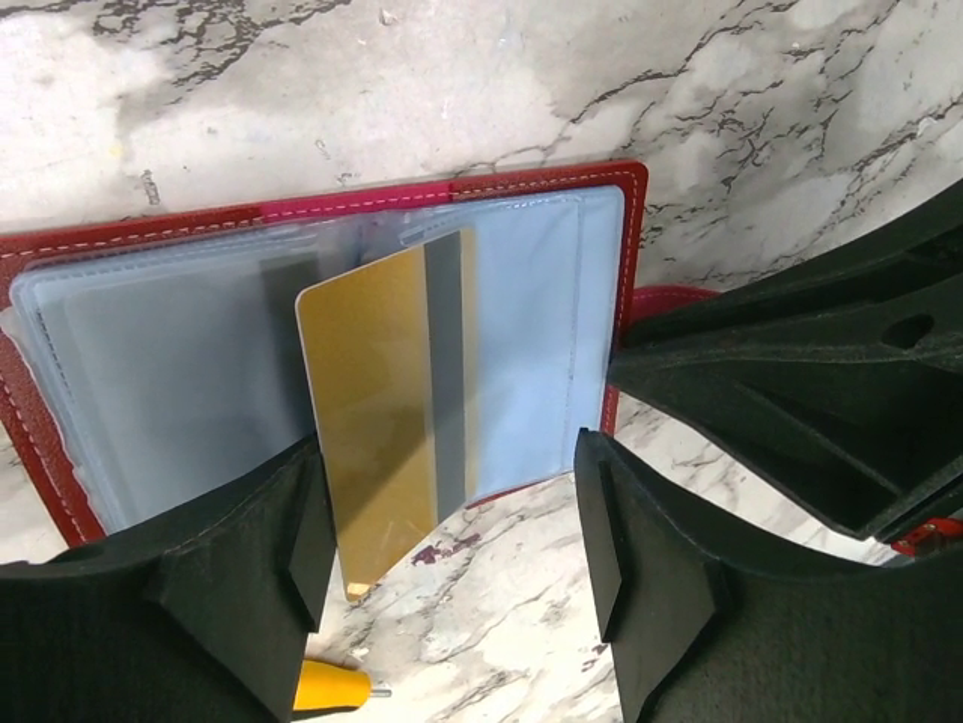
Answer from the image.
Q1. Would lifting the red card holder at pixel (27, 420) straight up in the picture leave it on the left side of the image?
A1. Yes

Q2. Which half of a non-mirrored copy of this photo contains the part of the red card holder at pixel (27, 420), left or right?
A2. Left

